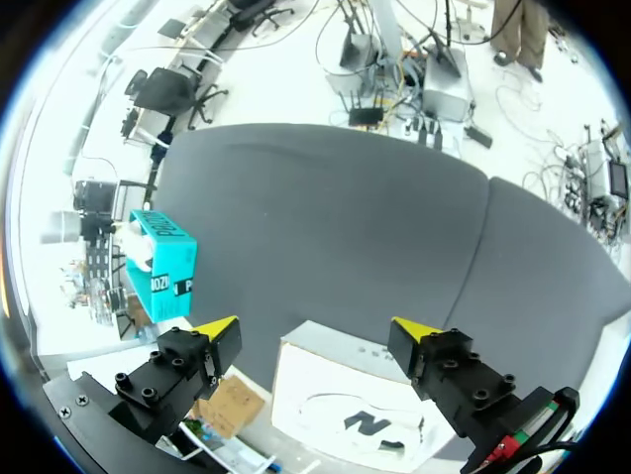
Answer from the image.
[INFO] camera range to the surface at (322, 373): 39.8 centimetres
[INFO] the surface at (259, 381) behind the white shoebox at (336, 387) (depth): 10.0 centimetres
[INFO] distance from camera to the surface at (360, 142): 38.8 centimetres
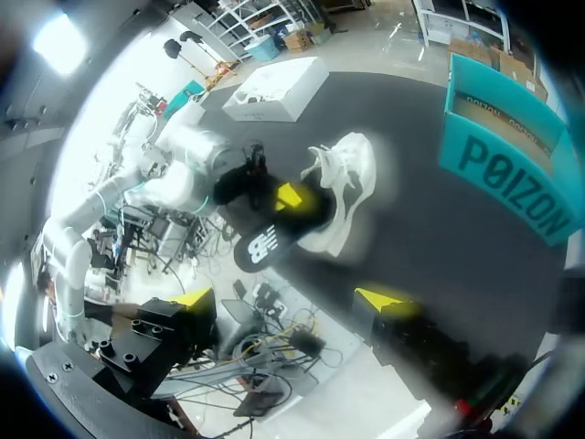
[INFO] camera range to the surface at (397, 108): 39.8 centimetres
[INFO] distance from camera to the surface at (136, 274): 289.9 centimetres
